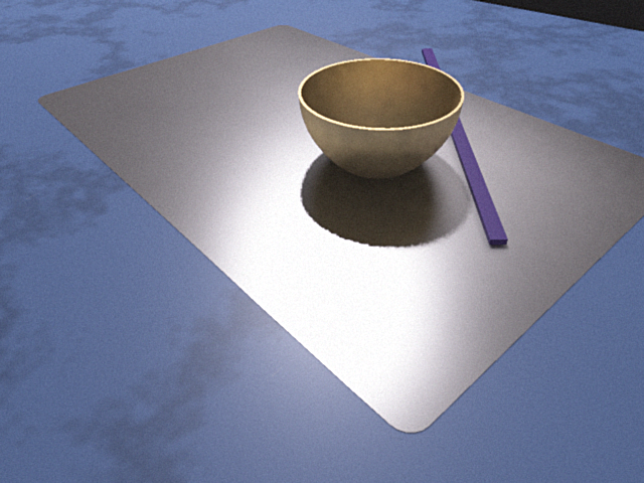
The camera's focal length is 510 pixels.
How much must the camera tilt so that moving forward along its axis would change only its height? Approx. 49 deg
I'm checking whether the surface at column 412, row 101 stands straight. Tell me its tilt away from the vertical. Approx. 26 deg
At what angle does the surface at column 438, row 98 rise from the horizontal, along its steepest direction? Approx. 74 deg
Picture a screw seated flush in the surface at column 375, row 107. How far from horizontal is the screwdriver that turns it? Approx. 34 deg
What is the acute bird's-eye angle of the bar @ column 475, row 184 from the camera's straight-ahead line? Approx. 2 deg
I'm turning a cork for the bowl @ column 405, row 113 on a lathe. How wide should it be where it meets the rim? Approx. 4 inches
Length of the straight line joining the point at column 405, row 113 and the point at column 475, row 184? Approx. 3 inches
